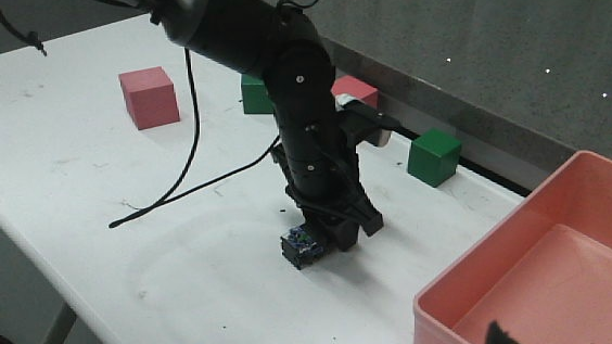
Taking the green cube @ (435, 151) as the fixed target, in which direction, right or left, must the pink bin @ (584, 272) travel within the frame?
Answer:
Left.
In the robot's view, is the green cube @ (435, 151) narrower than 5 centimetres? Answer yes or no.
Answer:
No.
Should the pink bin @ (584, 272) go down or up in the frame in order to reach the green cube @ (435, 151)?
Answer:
Up.
